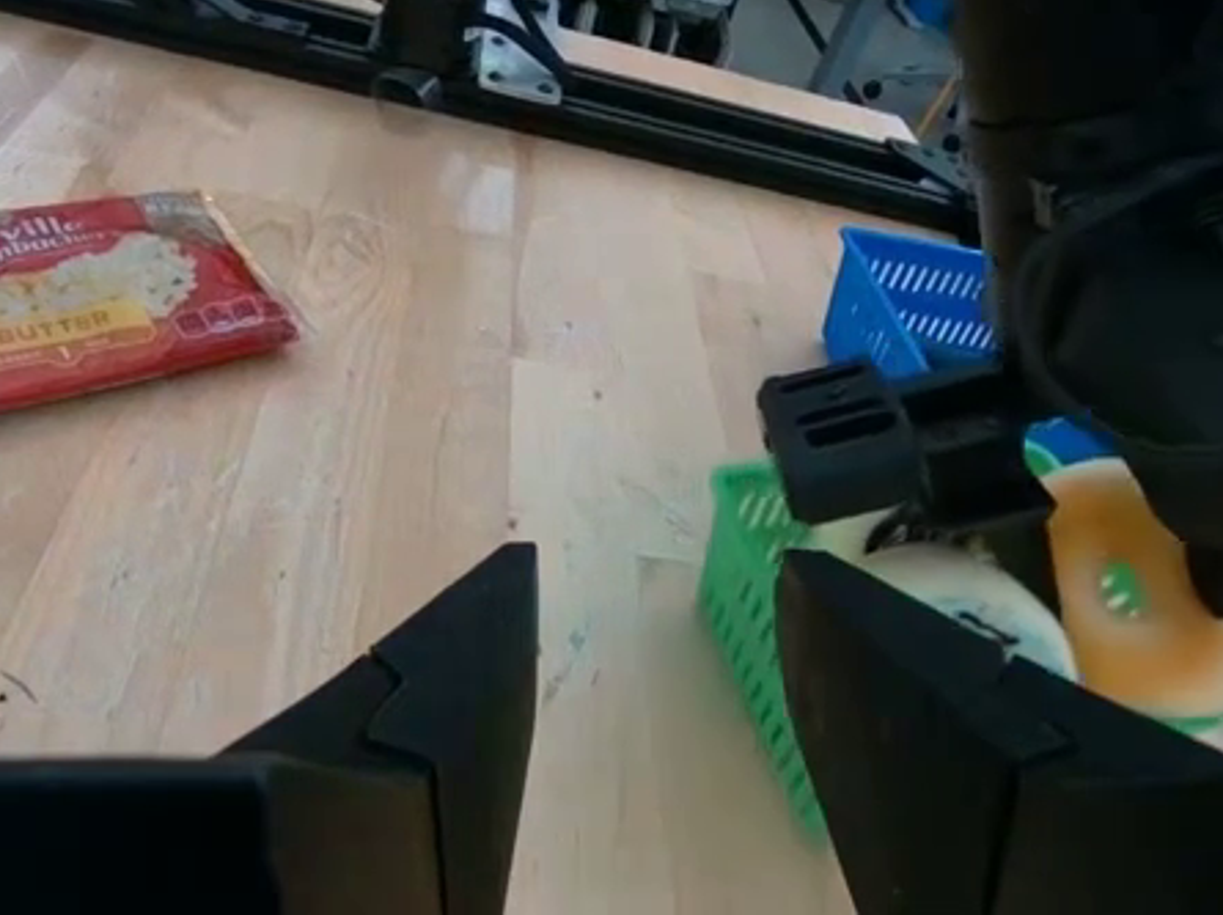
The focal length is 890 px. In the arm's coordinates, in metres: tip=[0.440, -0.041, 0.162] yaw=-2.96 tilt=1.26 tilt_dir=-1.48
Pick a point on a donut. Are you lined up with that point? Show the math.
Donut: pixel (1158, 614)
Going straight down, the gripper lands: below the image
Gap right in the image ≈ 0.183 m
Gap up in the image ≈ 0.090 m
Image right, in the arm's axes = (cos(yaw), sin(yaw)) = (cos(-2.96), sin(-2.96)) = (-0.984, -0.181)
Image up, in the arm's axes = (-sin(yaw), cos(yaw)) = (0.181, -0.984)
Move = gap right × image right + gap up × image up = 0.183 × (-0.984, -0.181) + 0.090 × (0.181, -0.984) = (-0.164, -0.122) m
Goal = tip + move = (0.440, -0.041) + (-0.164, -0.122) = (0.276, -0.163) m
Distance to move = √((-0.164)² + (-0.122)²) = 0.204 m
Lined up (within 0.02 m)? 0.204 ≥ 0.02, so no
